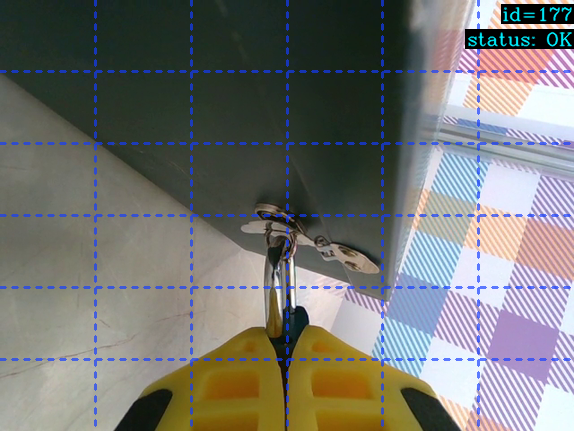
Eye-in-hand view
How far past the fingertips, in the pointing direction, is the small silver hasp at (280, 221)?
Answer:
0.015 m
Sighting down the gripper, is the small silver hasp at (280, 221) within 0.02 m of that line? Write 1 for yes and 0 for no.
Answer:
0
